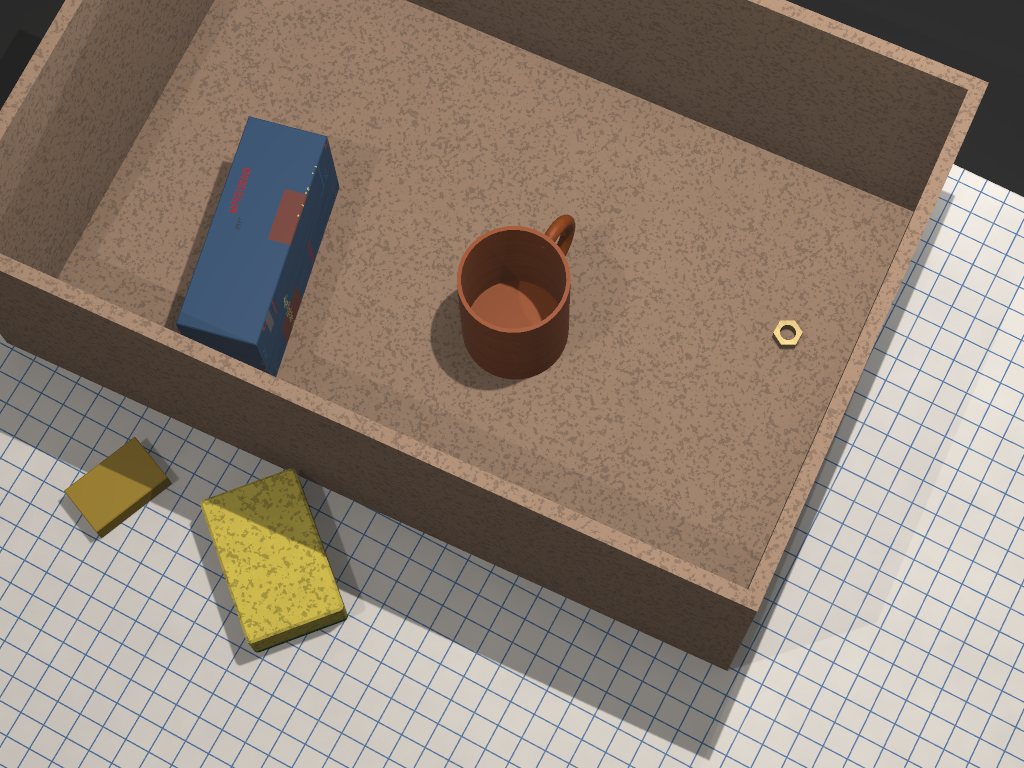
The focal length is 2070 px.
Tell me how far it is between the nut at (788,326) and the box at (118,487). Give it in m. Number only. 0.52
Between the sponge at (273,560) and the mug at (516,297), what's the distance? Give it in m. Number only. 0.28
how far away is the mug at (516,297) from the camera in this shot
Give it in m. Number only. 1.59
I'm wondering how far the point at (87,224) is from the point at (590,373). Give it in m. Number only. 0.41
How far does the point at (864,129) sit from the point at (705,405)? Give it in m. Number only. 0.24
